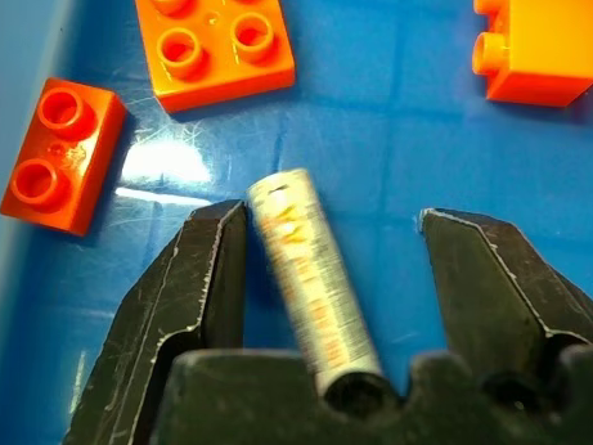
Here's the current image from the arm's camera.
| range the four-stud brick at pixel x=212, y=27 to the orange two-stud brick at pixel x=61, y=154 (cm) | 4 |
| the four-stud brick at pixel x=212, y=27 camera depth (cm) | 11 |
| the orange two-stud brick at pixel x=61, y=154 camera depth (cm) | 10 |
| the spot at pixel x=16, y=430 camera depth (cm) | 10 |
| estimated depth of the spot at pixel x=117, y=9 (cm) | 12 |
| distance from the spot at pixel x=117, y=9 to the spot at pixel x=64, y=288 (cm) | 7 |
